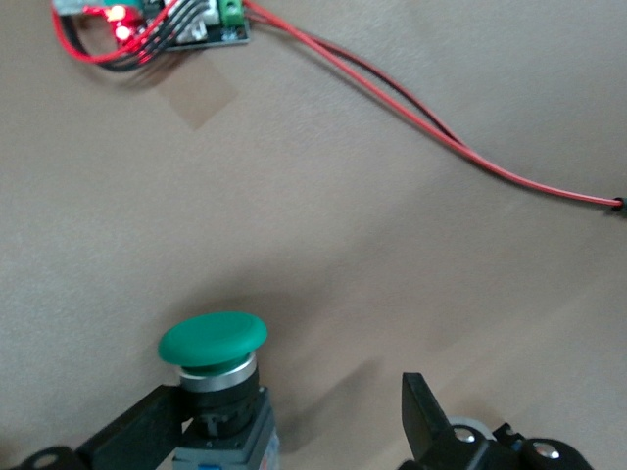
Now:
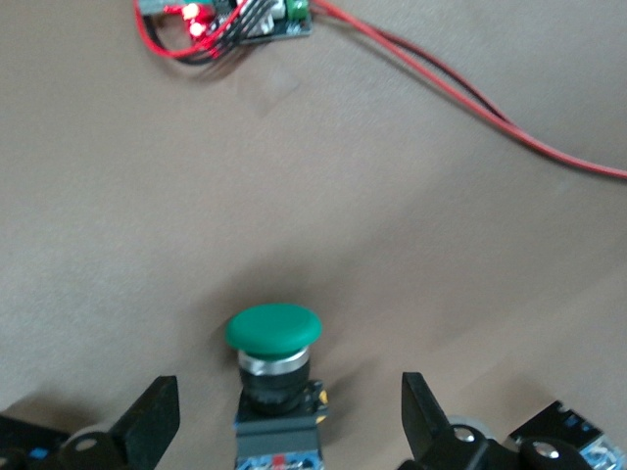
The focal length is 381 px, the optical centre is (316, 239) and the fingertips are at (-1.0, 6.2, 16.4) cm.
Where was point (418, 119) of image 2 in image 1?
[364, 134]
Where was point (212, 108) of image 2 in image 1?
[141, 117]
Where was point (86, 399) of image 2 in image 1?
out of view
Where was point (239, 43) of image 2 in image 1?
[169, 49]
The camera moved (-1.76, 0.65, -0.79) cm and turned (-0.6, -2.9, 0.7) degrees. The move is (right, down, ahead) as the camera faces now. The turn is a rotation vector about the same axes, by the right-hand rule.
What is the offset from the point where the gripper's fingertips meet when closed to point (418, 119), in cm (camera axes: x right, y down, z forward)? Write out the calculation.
Match in image 1: (364, 134)
Lens distortion: small
With the camera's turn undone = (364, 134) rotated by (0.6, 2.9, -0.7) degrees = (383, 128)
Disparity in x = 383 − 418 = -35 px
Pixels from centre = 383 − 316 = 67 px
Depth = (focal length × move right − pixels from centre × move ahead) ÷ disparity = (381 × (-1.76) − 67 × (-0.79)) ÷ (-35) = (-670.56 − (-52.93)) ÷ (-35) = -617.63 ÷ (-35) = 17.6 cm
Right of the camera = (x − centre x) × depth ÷ focal length = (418 − 316) × 17.6 ÷ 381 = 4.7 cm
Down from the camera = (y − centre y) × depth ÷ focal length = (119 − 239) × 17.6 ÷ 381 = -5.5 cm
Offset = (right, down, depth) − fingertips = (4.7, -5.5, 17.6) − (-1.0, 6.2, 16.4) = (5.7, -11.7, 1.2) cm
If I closed now, would that point be between the fingertips? no
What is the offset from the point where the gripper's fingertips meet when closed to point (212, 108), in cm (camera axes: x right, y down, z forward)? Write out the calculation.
Match in image 1: (141, 117)
Lens distortion: small
With the camera's turn undone = (141, 117) rotated by (0.6, 2.9, -0.7) degrees = (162, 117)
Disparity in x = 162 − 212 = -50 px
Pixels from centre = 162 − 316 = -154 px
Depth = (focal length × move right − pixels from centre × move ahead) ÷ disparity = (381 × (-1.76) − (-154) × (-0.79)) ÷ (-50) = (-670.56 − 121.66) ÷ (-50) = -792.22 ÷ (-50) = 15.8 cm
Right of the camera = (x − centre x) × depth ÷ focal length = (212 − 316) × 15.8 ÷ 381 = -4.3 cm
Down from the camera = (y − centre y) × depth ÷ focal length = (108 − 239) × 15.8 ÷ 381 = -5.4 cm
Offset = (right, down, depth) − fingertips = (-4.3, -5.4, 15.8) − (-1.0, 6.2, 16.4) = (-3.3, -11.6, -0.6) cm
If I closed now, would that point be between the fingertips? no
